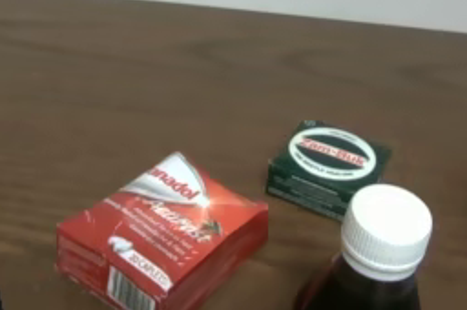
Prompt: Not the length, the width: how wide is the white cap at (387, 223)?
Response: ~3 cm

